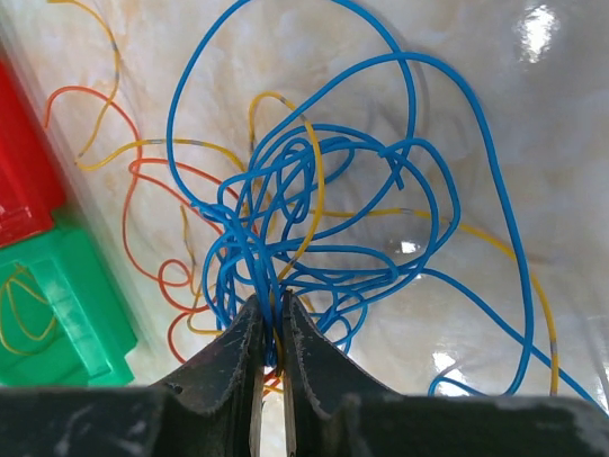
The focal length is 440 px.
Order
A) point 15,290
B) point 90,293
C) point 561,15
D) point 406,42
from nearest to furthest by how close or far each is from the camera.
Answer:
point 561,15 → point 406,42 → point 90,293 → point 15,290

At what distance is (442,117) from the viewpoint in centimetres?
12.5

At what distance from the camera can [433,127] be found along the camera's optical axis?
0.128 m

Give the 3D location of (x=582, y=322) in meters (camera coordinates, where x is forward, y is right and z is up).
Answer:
(0.126, 0.078, -0.027)

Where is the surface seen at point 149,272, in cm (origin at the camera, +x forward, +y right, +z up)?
(27.5, -9.9, -2.8)

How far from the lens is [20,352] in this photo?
1.220 ft

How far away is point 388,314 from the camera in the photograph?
169 millimetres

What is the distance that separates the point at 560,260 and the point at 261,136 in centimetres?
10.7

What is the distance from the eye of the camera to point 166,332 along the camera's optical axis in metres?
0.299

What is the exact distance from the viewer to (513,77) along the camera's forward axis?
0.110m

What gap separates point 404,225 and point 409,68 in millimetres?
49

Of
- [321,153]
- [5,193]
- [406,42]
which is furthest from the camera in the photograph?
[5,193]

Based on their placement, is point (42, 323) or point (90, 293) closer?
point (90, 293)

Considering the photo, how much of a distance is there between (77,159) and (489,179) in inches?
9.50

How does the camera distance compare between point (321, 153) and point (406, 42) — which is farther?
point (321, 153)

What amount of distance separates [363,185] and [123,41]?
5.04 inches

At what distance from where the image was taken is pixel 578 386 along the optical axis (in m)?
0.134

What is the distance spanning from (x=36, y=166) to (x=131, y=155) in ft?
0.304

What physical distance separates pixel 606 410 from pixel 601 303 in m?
0.037

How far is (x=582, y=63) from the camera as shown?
102mm

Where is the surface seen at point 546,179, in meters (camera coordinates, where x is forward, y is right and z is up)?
(0.116, 0.062, 0.013)

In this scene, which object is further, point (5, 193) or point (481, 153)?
point (5, 193)

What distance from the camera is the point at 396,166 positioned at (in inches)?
5.39
